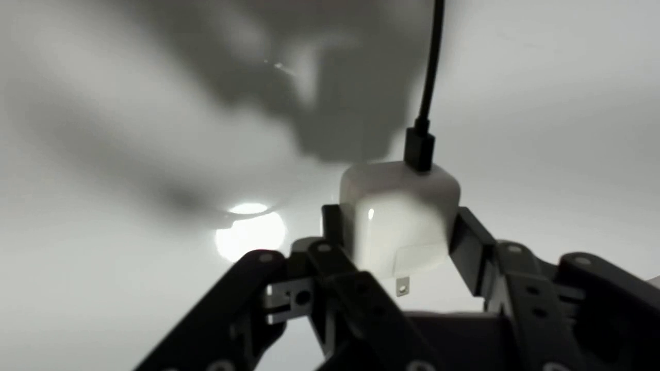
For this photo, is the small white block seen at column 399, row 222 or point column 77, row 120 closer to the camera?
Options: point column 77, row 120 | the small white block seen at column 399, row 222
the small white block seen at column 399, row 222
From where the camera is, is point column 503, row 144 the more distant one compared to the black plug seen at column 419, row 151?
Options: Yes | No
Yes
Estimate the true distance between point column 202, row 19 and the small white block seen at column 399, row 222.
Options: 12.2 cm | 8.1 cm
12.2 cm
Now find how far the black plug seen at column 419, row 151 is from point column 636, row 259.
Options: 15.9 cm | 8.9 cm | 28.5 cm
28.5 cm
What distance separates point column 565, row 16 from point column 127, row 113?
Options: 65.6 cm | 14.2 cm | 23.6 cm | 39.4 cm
23.6 cm
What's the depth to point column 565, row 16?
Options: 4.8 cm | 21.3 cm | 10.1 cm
21.3 cm
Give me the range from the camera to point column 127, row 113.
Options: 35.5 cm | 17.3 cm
17.3 cm
